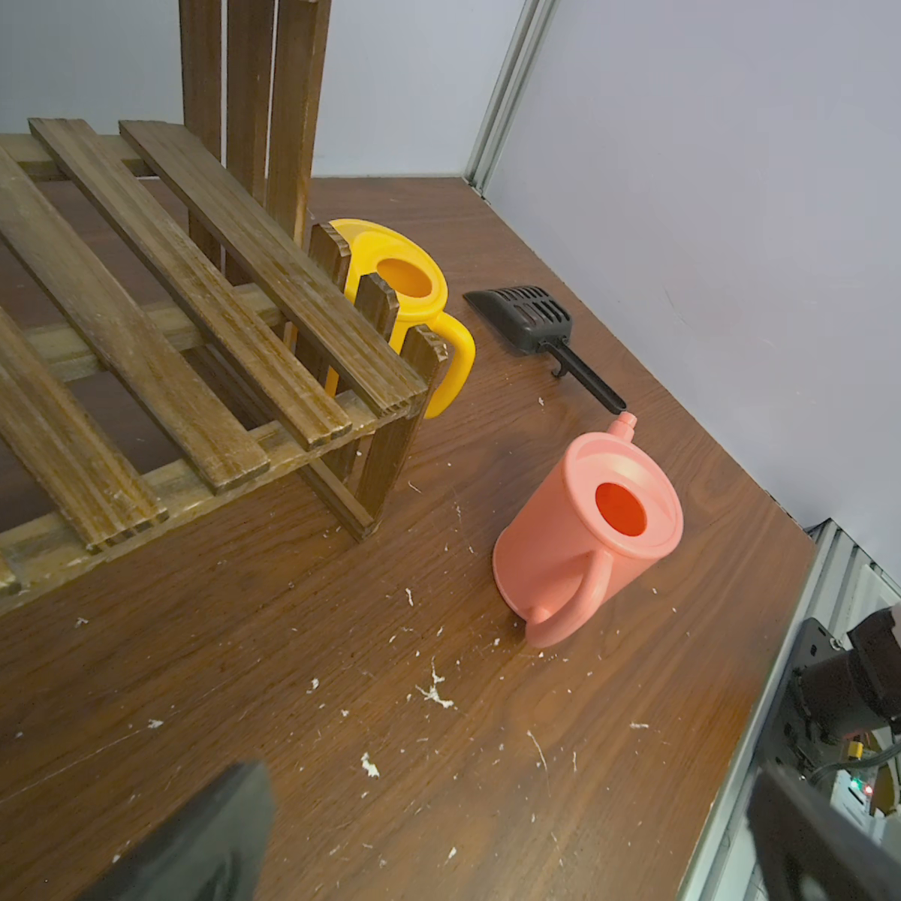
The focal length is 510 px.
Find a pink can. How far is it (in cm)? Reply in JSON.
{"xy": [597, 523], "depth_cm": 32.0}
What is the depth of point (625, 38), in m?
0.651
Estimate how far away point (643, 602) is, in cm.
46.9
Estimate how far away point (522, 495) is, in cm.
49.3
